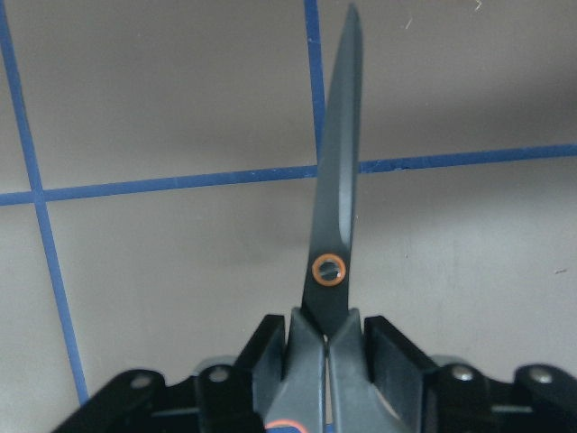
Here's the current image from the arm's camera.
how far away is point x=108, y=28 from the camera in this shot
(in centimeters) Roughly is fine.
33 cm
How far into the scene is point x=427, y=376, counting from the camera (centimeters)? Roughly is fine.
10 cm
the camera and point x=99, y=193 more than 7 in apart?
yes
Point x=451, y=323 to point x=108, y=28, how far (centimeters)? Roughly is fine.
37 cm
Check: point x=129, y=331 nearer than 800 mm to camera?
yes
